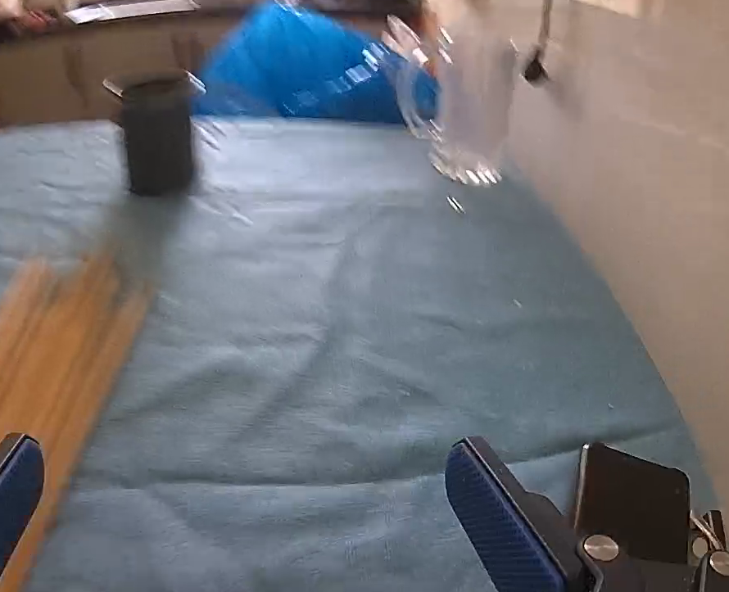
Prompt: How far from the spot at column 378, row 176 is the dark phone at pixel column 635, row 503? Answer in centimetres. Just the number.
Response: 39.7

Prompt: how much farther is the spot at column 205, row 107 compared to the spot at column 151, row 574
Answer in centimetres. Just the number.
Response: 58.2

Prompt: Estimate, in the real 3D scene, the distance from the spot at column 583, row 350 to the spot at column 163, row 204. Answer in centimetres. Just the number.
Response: 37.2

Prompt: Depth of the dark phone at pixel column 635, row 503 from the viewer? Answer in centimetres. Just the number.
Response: 22.4

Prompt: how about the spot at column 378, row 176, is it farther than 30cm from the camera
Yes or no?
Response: yes

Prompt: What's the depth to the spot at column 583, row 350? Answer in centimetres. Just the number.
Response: 34.0

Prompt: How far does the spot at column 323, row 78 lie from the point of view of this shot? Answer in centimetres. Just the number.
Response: 84.5

